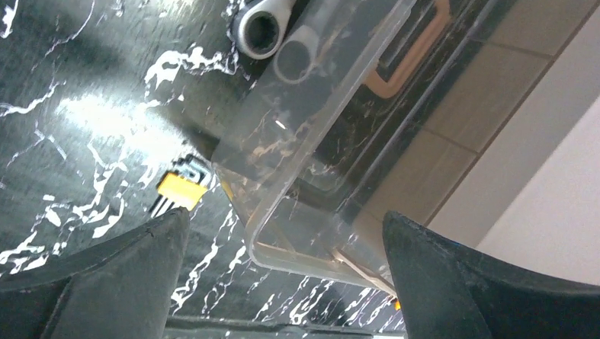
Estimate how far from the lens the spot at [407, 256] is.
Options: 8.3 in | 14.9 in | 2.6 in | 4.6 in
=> 4.6 in
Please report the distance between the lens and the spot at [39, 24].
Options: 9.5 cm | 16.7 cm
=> 16.7 cm
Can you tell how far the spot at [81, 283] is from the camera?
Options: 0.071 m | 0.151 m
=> 0.071 m
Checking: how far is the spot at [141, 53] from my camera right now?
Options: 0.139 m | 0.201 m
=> 0.201 m
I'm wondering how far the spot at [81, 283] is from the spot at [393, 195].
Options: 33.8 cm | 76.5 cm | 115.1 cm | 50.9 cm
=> 33.8 cm
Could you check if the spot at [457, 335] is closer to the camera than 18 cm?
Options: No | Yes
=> Yes
